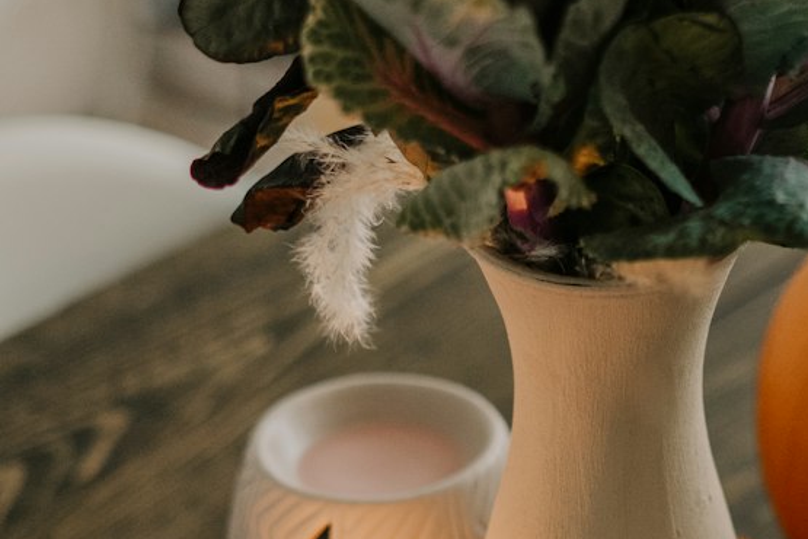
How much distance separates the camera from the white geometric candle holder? 1118 millimeters from the camera.
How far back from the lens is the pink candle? The pink candle sits about 1162 millimeters away.
